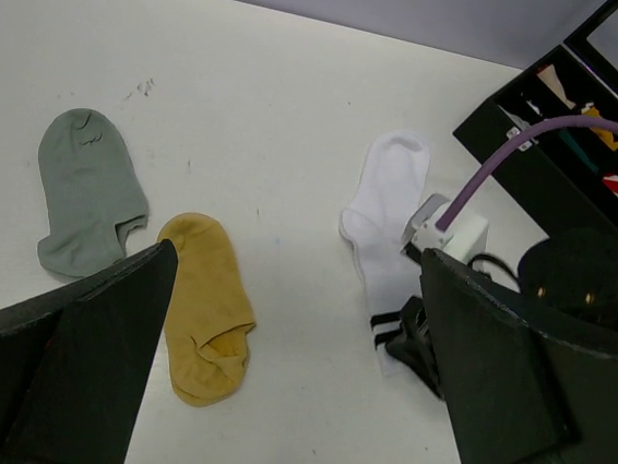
If rows were numbered upward starting from the bottom edge, which of the white sock at (389, 191) or the mustard sock at (210, 319) would be in a higher-numbered row? The white sock.
On a centred gripper, which side is a bumper pad against the grey sock at (95, 201) least needed, left or right? Right.
If this shot were printed on clear film and looked at from the front, would the white sock at (389, 191) appear on the left or right of the mustard sock at (210, 319)? Right.
Which border of the image, right or left, is nearer to the grey sock at (95, 201)? Left.
